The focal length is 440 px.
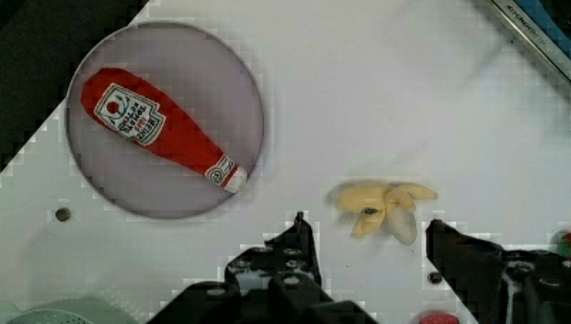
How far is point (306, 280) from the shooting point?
11.2 cm

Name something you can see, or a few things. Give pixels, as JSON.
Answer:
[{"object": "banana", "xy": [382, 206]}]

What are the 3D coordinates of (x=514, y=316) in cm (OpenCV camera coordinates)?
(6.3, 4.2, 12.0)

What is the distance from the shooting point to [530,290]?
0.375 feet

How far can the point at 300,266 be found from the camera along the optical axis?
0.12 m

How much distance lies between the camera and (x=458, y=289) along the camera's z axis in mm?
157

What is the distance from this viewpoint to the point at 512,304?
122 mm

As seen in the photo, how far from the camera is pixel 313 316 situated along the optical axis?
0.09m

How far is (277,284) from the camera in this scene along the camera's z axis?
0.11 metres

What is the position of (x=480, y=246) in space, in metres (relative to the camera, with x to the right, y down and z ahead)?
(0.064, 0.028, 0.145)

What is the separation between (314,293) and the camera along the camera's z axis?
104 mm
